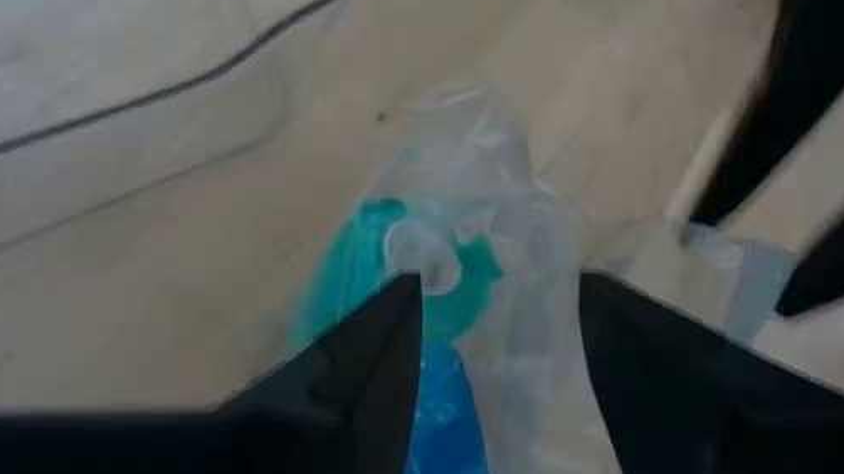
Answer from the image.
How long is a straight line from the fingertips to the bag at (498, 212)?
A) 0.099 metres
B) 0.149 metres
C) 0.224 metres
Answer:
B
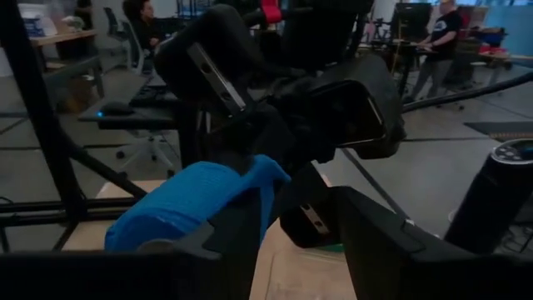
How long is a straight line from the fingertips to the roll at (187, 207)?
A) 0.024 metres
B) 0.043 metres
Answer:
B
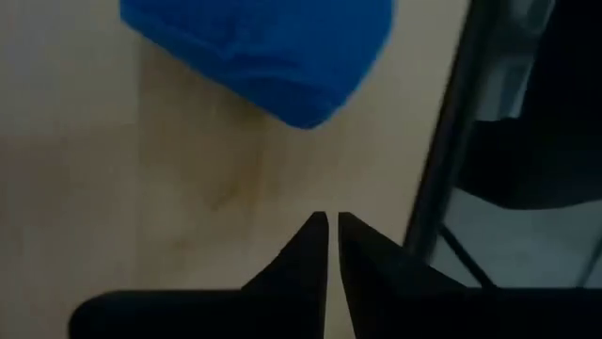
How long is a straight line from the fingertips to the blue roll at (263, 52)?
A) 0.065 metres
B) 0.157 metres
C) 0.101 metres
Answer:
A
